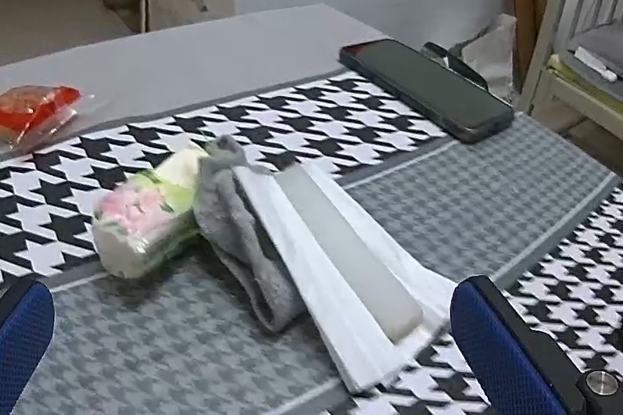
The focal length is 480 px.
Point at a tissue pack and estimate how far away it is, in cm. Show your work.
Pixel: (145, 215)
Opposite edges: (131, 175), (181, 245)
Span in pixels = sqrt((181 - 131)^2 + (245 - 175)^2) = 86 px
True span ≈ 4.2 cm
Distance = focal length * true span / span in pixels = 480 * 4.2 / 86 = 23.4 cm
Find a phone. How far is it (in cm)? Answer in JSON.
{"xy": [427, 88], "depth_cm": 39.0}
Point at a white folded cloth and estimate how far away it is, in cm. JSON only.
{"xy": [309, 284], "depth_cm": 20.4}
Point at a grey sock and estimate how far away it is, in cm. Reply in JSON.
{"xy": [247, 245], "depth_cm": 20.5}
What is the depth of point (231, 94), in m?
0.390
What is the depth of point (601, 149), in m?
1.499
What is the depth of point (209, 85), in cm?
40.0
